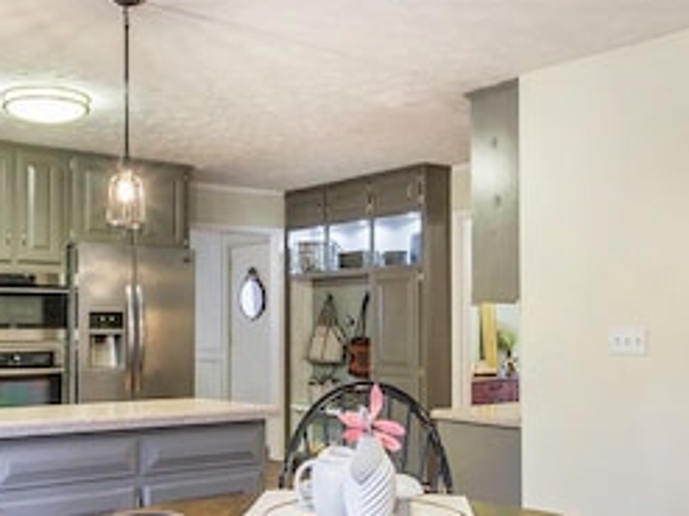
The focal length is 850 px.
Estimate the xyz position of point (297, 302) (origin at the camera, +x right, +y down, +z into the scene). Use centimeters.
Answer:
(-41, 37, 688)

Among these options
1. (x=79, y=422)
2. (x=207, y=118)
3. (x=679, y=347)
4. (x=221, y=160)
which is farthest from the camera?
(x=221, y=160)

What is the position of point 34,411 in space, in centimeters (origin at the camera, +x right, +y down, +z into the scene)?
(-102, 50, 264)

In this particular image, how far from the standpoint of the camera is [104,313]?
5237mm

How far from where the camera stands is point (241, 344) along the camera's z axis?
7.09 metres

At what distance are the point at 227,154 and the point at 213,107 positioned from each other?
1122mm

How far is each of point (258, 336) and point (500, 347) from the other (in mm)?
2037

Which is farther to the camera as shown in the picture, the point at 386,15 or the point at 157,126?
the point at 157,126

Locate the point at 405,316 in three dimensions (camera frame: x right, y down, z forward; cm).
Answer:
(39, 41, 595)

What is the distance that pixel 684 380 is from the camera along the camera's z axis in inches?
139

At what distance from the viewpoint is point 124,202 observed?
2.81m

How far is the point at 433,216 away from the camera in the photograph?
6.00 m

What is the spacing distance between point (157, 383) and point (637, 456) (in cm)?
301

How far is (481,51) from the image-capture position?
3.76 metres

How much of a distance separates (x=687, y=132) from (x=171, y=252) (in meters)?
3.22

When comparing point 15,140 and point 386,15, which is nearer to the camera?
point 386,15

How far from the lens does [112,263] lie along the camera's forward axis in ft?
17.5

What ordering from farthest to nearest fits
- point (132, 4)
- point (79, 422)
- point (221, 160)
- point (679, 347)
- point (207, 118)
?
point (221, 160) → point (207, 118) → point (679, 347) → point (132, 4) → point (79, 422)

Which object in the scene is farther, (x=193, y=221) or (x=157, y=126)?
(x=193, y=221)

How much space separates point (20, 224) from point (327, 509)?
13.0ft

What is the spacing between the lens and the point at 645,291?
3.67 meters

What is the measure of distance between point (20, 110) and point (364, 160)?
2.67m

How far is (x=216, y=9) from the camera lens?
10.3 feet
